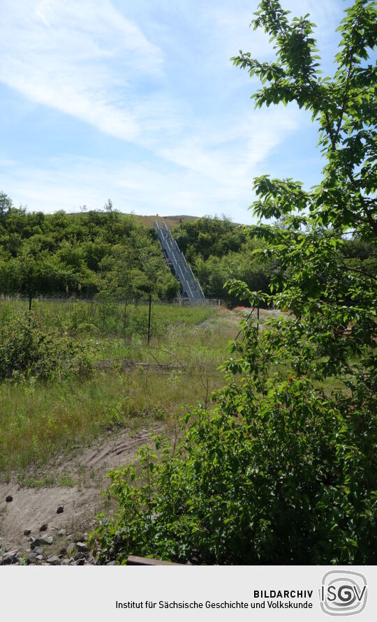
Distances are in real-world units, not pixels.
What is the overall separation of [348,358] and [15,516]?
396 cm

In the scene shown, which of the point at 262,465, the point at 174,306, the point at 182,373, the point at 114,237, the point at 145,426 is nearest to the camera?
the point at 262,465

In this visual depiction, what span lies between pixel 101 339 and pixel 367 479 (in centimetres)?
1150

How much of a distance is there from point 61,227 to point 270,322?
36.8m

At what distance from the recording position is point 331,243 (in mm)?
3023

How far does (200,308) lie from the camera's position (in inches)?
773

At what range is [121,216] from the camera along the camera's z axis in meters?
43.5

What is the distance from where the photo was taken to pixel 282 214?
3.53 metres

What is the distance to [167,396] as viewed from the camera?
25.6ft

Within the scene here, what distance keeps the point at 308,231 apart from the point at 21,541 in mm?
4082

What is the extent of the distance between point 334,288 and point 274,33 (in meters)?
2.30

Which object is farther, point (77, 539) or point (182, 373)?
point (182, 373)

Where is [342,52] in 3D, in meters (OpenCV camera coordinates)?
(1.29, -2.16, 3.28)

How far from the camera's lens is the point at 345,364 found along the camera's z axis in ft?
9.93

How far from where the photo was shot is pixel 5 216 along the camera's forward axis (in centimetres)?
3647

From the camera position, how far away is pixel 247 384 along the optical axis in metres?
3.14

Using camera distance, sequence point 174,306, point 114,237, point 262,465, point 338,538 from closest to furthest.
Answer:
point 338,538
point 262,465
point 174,306
point 114,237

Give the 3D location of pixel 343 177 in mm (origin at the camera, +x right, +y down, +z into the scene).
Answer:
(1243, -1067, 3146)

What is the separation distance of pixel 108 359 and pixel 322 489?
28.4 ft

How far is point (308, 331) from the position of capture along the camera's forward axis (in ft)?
9.89

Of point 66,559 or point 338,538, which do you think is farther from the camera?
point 66,559

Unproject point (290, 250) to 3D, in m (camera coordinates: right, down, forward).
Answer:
(0.81, -0.49, 3.15)

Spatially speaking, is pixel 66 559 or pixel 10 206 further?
pixel 10 206
